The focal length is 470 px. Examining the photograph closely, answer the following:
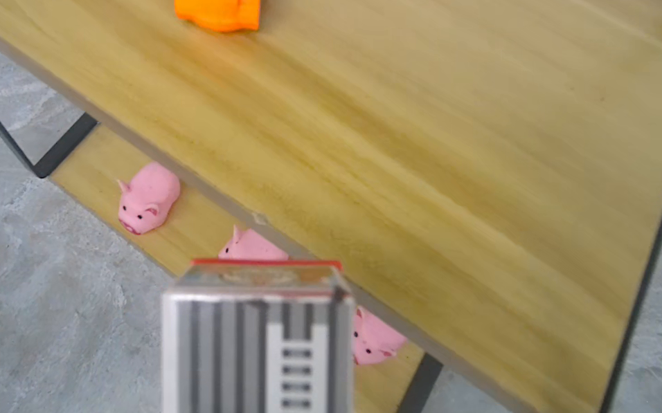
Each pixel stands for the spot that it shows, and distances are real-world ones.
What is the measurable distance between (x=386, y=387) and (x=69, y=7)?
0.249 m

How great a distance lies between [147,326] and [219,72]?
190mm

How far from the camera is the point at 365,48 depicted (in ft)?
0.562

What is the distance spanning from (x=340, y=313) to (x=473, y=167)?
106 millimetres

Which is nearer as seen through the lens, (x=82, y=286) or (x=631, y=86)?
(x=631, y=86)

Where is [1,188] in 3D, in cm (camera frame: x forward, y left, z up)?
(30.1, 23.4, 1.2)

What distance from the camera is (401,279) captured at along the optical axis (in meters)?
0.139

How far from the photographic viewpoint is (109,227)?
0.985 feet

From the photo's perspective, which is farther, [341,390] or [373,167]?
[373,167]

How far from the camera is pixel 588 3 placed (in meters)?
0.201

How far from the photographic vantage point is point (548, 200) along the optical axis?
0.159 meters

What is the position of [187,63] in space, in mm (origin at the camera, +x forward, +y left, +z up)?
(155, 50, 46)

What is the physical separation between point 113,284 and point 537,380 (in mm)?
253

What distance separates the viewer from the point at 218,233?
306mm

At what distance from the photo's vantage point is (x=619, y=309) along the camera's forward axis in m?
0.149

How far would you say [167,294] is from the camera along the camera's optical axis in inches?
2.52

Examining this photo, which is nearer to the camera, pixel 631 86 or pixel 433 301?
pixel 433 301
